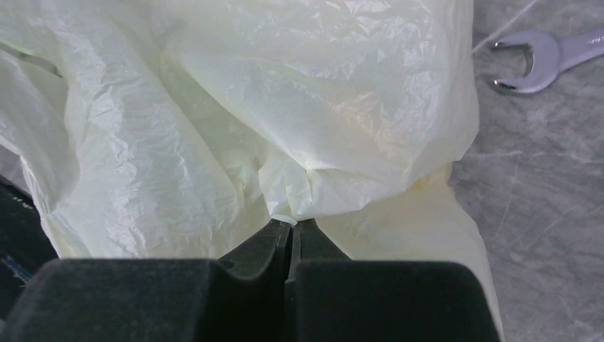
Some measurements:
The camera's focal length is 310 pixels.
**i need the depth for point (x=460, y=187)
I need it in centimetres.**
24.3 cm.

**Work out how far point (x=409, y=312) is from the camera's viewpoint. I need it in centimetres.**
3.0 cm.

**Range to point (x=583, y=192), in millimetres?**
228 mm.

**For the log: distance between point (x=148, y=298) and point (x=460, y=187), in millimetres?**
252 mm.

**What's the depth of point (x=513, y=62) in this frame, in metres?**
0.233 m.

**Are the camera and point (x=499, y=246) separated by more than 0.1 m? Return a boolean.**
True

